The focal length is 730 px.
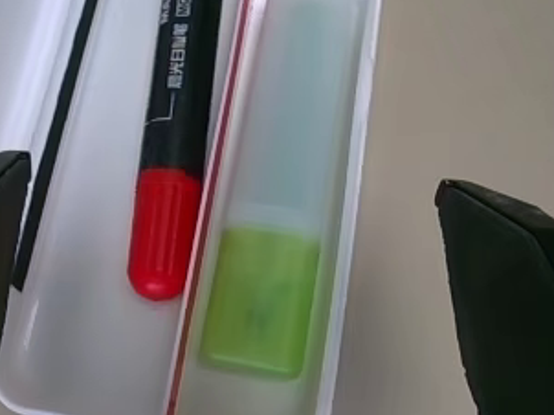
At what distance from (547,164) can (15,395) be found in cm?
14.9

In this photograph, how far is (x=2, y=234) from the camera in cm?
10.4

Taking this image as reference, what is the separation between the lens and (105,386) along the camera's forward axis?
0.181m

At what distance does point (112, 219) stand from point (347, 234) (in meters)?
0.063

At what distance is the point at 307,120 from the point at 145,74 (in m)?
0.049

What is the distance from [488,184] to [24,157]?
12.6 cm

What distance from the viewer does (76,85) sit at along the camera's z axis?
20.8 cm

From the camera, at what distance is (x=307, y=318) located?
186 mm

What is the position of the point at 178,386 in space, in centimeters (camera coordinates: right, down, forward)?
(-2.5, 4.4, 18.1)

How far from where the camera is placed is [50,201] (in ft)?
0.644

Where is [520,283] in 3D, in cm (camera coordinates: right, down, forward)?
(3.2, 1.0, 10.2)

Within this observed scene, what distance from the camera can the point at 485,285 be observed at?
11.0 centimetres

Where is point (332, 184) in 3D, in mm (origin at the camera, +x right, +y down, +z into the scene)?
(14, -6, 197)

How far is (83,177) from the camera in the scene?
19.9 centimetres

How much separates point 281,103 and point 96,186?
57mm

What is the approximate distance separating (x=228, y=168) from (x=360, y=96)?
41 millimetres

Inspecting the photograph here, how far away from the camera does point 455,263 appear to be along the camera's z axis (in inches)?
4.71

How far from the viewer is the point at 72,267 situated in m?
0.191
